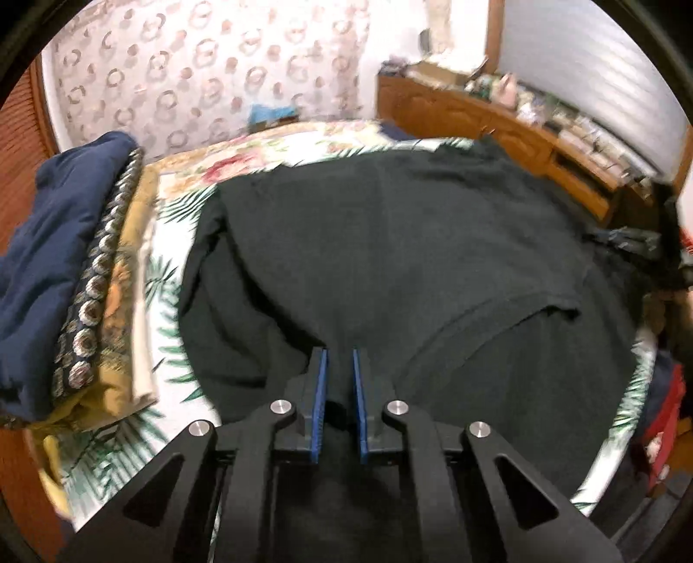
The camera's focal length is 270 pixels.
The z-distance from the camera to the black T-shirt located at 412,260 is 19 centimetres.
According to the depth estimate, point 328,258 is 18 centimetres from the camera.
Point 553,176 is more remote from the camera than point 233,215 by 65 centimetres.
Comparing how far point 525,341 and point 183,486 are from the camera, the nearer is point 183,486.
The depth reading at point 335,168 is 26 centimetres.
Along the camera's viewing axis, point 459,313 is 16 centimetres out.
